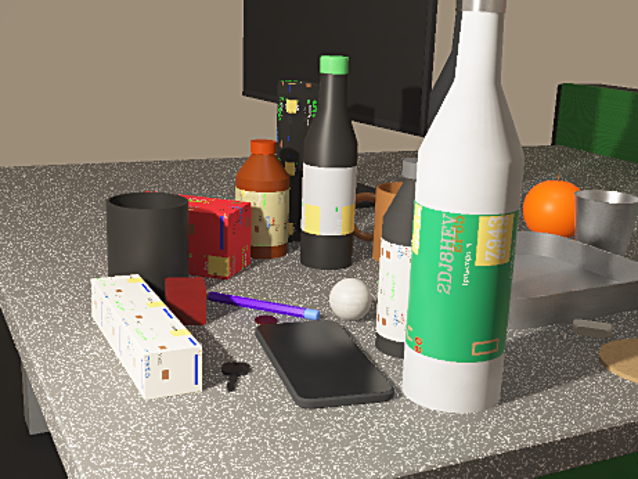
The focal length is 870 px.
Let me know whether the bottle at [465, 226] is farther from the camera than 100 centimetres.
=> no
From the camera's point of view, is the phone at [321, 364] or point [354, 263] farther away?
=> point [354, 263]
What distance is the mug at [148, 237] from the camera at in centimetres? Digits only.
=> 81
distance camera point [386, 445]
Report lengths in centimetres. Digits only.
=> 59
